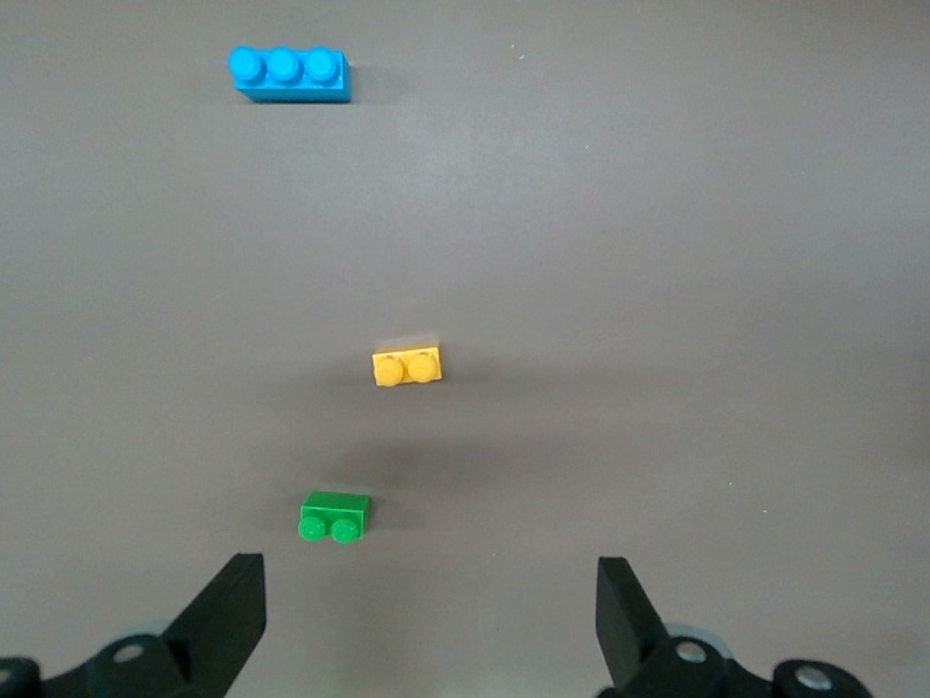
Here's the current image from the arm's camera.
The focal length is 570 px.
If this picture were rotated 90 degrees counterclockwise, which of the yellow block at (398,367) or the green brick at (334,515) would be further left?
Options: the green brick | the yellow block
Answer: the yellow block
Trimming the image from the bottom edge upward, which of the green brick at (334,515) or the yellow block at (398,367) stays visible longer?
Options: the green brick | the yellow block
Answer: the yellow block
